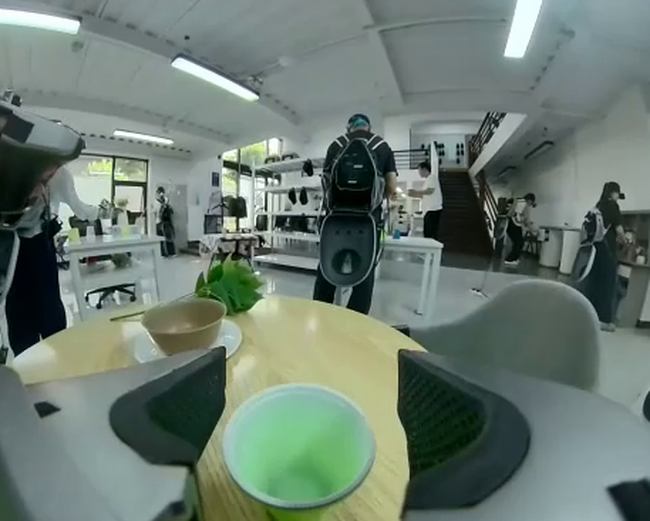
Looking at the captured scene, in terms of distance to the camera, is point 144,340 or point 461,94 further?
point 461,94

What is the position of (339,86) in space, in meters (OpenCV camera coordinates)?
(0.237, -2.447, 2.504)

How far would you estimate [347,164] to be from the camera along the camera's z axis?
1260 millimetres

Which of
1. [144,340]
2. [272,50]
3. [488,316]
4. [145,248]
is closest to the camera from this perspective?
[144,340]

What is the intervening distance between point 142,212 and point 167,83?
368.1 cm

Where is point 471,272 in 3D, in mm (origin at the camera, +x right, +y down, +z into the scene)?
(2034, 186, 2703)

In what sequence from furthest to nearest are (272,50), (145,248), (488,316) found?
(272,50)
(145,248)
(488,316)

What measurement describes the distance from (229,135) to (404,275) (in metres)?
4.59

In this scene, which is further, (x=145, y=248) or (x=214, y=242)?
(x=214, y=242)

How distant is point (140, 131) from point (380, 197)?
16.079 ft

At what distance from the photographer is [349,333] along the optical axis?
0.34 metres

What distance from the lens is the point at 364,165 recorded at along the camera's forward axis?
1.24 meters

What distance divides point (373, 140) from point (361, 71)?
73.02 inches

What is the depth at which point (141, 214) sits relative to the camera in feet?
14.21

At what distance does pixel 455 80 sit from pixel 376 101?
120.8 centimetres

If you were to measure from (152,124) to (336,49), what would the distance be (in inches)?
130.81

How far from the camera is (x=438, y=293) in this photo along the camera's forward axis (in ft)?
8.31

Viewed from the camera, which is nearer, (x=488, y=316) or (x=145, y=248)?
(x=488, y=316)

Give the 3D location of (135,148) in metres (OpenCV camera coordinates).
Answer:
(-4.534, -2.659, 3.680)

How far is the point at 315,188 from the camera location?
3.03m

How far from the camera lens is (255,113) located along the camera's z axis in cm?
321.6

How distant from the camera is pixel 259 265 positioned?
3.78 m

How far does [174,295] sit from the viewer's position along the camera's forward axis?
7.187 feet
